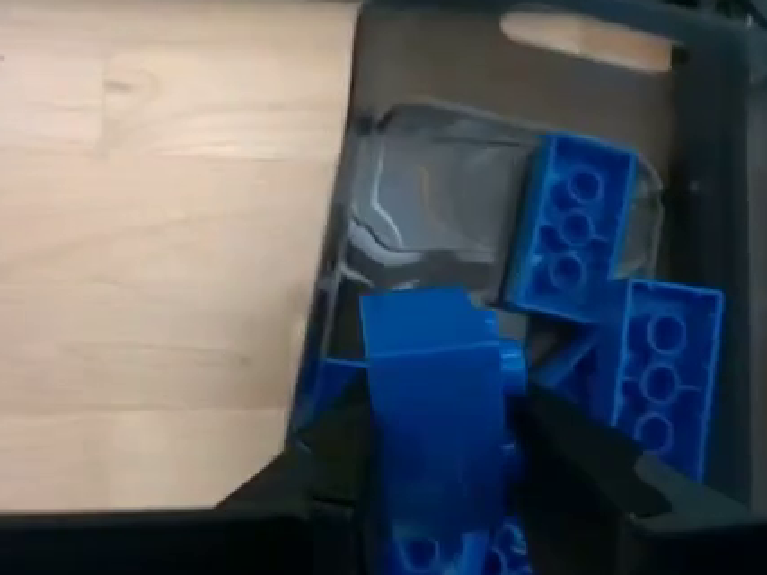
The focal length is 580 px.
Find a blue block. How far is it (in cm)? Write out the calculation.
Location: (575, 202)
Edge pixels: (553, 315), (590, 139)
Size in pixels = sqrt((590 - 553)**2 + (315 - 139)**2) = 180 px
Actual size ~ 6.3 cm
Distance from the camera = focal length * actual size / size in pixels = 580 * 6.3 / 180 = 20.3 cm
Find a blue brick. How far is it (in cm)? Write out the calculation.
Location: (660, 331)
Edge pixels: (597, 370), (713, 384)
Size in pixels = sqrt((713 - 597)**2 + (384 - 370)**2) = 117 px
Actual size ~ 3.6 cm
Distance from the camera = focal length * actual size / size in pixels = 580 * 3.6 / 117 = 17.8 cm
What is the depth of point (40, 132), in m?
0.21
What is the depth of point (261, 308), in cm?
21.8
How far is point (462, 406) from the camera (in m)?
0.09
